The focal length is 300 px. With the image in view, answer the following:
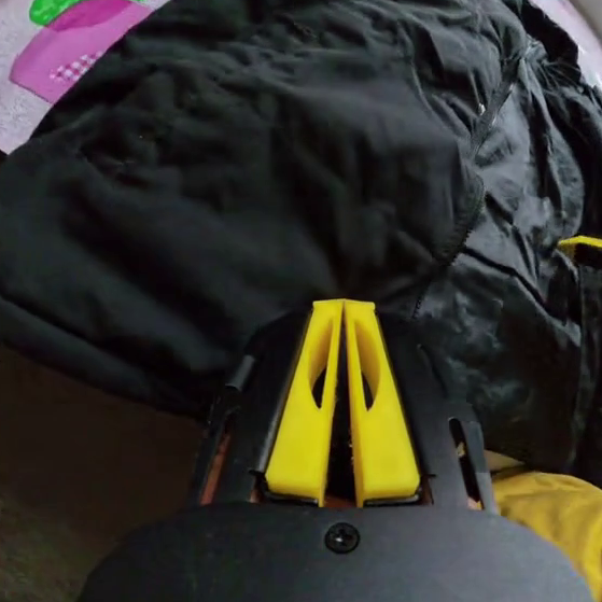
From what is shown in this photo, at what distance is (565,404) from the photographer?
28.0cm

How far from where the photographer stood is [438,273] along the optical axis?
0.818ft

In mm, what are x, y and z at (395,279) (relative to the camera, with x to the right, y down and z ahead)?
(74, -17, 230)

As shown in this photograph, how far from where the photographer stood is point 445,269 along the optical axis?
0.25 m

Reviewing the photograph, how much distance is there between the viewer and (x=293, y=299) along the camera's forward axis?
0.649 ft

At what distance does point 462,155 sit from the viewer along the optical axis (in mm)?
239

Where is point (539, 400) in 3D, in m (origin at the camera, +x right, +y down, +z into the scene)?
(0.283, 0.119, 0.280)

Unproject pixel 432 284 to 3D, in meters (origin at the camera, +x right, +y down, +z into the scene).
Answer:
(0.115, -0.015, 0.250)

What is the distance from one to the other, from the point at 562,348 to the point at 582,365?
4.1cm

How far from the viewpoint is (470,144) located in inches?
10.13

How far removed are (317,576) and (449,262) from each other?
264 mm

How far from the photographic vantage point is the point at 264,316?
0.19m

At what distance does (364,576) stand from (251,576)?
0.065 feet

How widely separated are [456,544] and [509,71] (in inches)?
20.90

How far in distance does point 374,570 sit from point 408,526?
0.01m

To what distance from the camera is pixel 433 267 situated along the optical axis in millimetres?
243

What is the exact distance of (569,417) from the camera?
27.6cm
